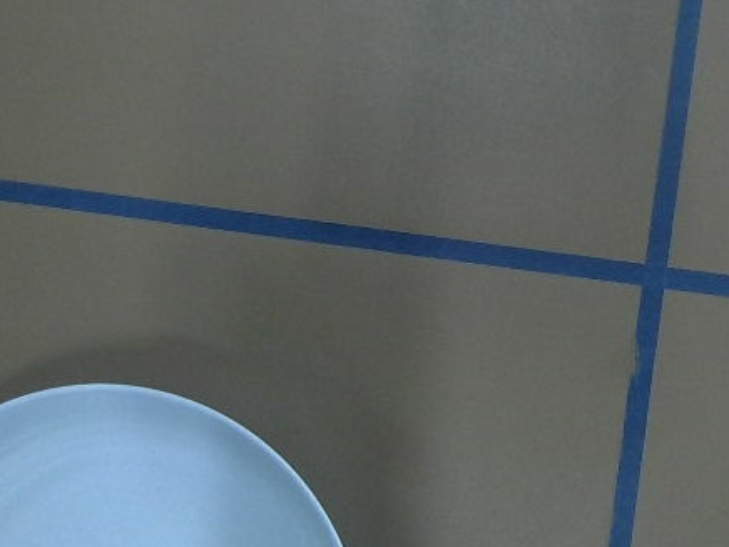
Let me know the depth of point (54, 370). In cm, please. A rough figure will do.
Depth: 37 centimeters.
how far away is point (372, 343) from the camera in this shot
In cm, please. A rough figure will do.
36 centimeters, roughly.
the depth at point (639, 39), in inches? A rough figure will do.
Point (639, 39) sits about 14 inches away.
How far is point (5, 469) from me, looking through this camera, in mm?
Maybe 360 millimeters.
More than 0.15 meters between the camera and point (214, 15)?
yes
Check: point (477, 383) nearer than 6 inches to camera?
no
